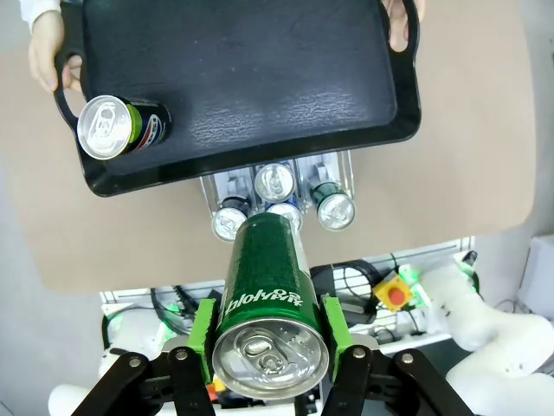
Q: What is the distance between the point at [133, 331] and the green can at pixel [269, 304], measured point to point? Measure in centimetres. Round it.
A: ~75 centimetres
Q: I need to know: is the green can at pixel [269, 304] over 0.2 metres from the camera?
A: no
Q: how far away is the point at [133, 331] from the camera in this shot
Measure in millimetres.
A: ~716 millimetres
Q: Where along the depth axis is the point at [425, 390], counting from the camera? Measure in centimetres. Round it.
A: ~8 centimetres
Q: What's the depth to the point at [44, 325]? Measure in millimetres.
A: ~1768 millimetres
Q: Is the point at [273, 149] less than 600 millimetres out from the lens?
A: yes
